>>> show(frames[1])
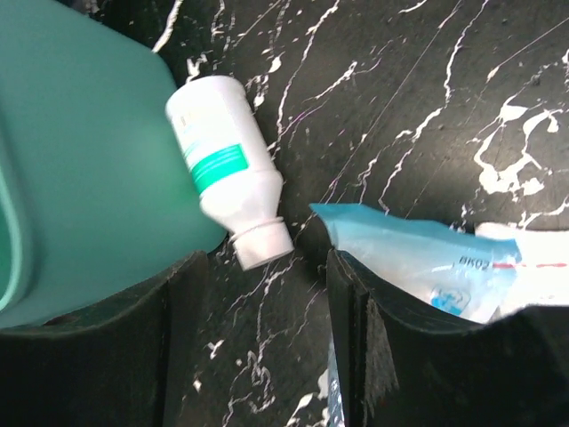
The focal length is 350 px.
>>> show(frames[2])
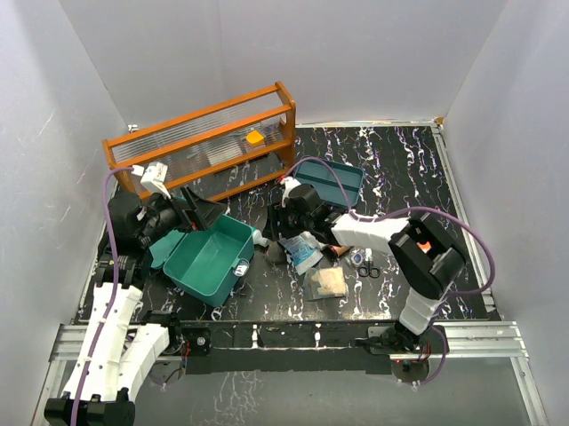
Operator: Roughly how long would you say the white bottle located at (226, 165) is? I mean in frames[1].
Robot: 10.0 cm.
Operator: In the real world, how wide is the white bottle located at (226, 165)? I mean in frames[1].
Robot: 4.0 cm.
